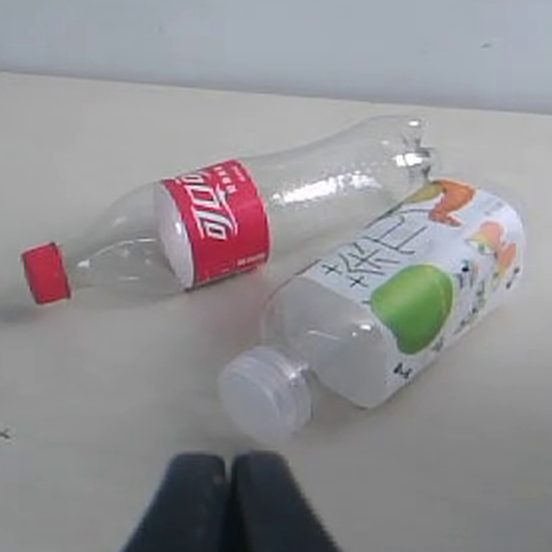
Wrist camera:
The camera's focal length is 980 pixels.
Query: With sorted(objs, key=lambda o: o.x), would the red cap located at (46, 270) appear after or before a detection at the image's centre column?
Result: before
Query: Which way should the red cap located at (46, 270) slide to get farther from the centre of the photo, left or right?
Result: left
